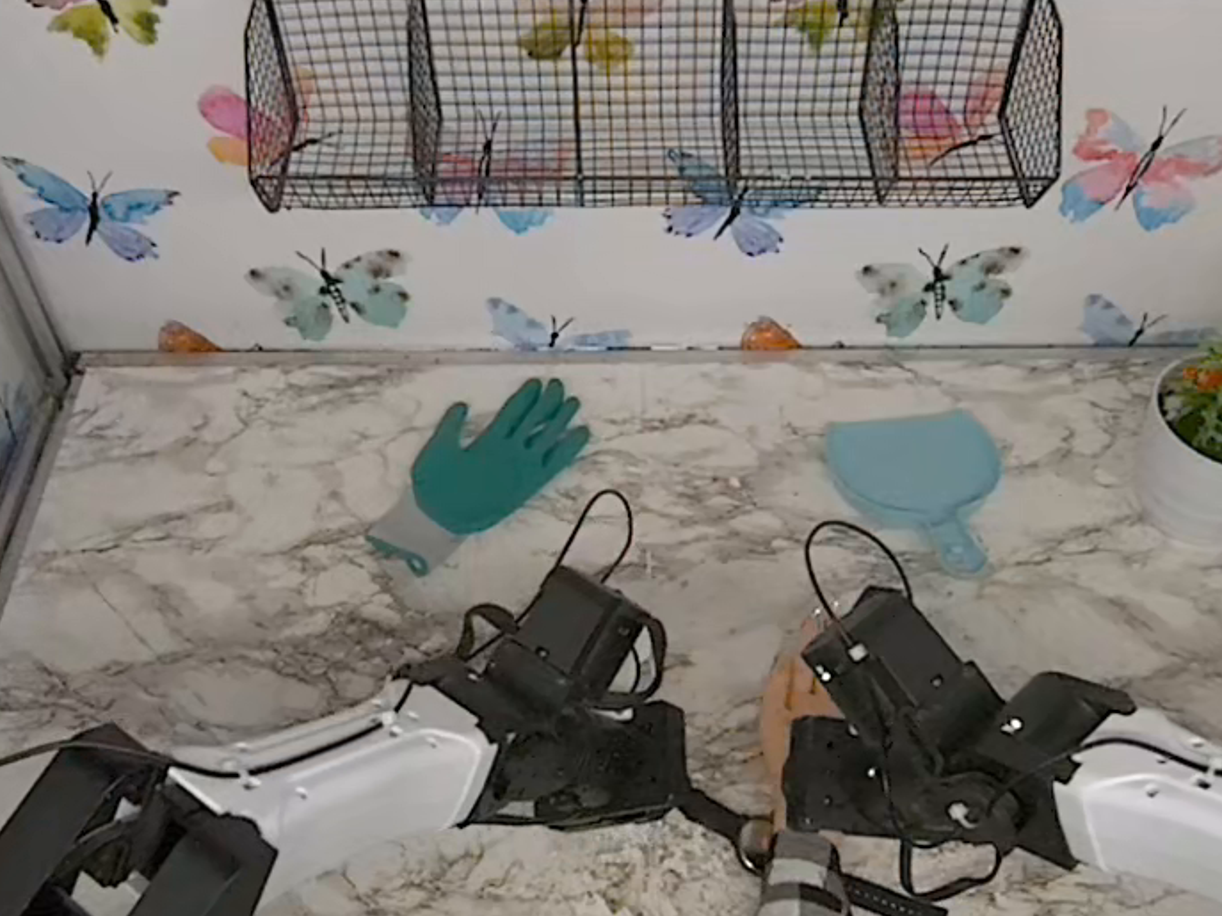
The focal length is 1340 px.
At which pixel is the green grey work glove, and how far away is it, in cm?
(461, 486), 113.5 cm
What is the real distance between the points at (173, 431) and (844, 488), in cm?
58.9
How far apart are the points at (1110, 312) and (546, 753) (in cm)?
79.5
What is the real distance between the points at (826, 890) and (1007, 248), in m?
0.613
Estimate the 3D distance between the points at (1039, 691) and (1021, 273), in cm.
64.9
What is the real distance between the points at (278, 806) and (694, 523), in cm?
63.5
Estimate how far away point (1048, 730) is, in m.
0.627
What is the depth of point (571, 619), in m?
0.734
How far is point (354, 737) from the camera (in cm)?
59.3
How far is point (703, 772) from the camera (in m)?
0.972
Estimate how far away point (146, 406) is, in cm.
120.7
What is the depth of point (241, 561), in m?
1.094
